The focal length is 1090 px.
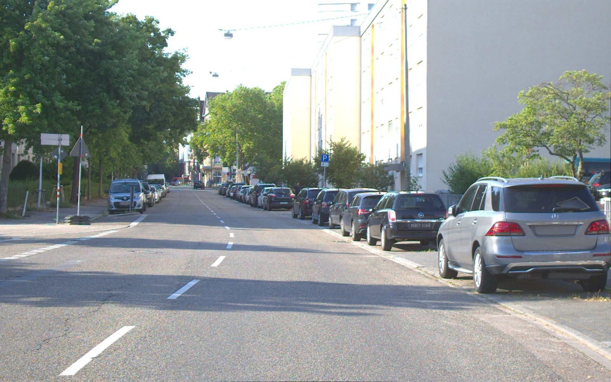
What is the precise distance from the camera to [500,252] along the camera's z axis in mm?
15773

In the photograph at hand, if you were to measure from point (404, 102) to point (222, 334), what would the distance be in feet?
219

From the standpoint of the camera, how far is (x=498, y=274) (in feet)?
51.6

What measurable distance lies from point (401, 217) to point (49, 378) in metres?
19.0

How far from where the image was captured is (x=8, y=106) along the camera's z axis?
41.4 m

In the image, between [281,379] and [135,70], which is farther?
[135,70]

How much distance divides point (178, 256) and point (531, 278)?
30.5 ft

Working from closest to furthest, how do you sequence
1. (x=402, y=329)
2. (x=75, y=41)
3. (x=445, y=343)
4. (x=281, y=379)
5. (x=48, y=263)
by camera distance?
(x=281, y=379), (x=445, y=343), (x=402, y=329), (x=48, y=263), (x=75, y=41)

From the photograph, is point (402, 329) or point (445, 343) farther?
point (402, 329)

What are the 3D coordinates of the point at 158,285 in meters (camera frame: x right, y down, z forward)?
(-2.23, 1.49, 16.69)

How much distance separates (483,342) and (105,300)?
5.46m

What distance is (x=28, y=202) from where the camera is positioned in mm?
51505

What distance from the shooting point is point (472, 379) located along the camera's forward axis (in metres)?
8.80

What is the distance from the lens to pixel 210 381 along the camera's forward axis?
8.55 m

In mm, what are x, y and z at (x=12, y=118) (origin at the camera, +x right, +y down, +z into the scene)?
(-11135, -2589, 41701)

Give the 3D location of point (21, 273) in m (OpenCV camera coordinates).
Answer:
(-4.64, 1.41, 17.97)

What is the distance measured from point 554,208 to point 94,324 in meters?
7.09

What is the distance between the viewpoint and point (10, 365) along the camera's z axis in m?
9.12

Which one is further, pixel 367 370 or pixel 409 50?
pixel 409 50

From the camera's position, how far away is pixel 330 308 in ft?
46.5

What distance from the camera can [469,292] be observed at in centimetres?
1702

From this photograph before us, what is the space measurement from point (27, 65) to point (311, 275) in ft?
85.8

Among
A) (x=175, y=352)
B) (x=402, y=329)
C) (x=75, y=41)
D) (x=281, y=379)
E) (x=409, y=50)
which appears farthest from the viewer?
(x=409, y=50)
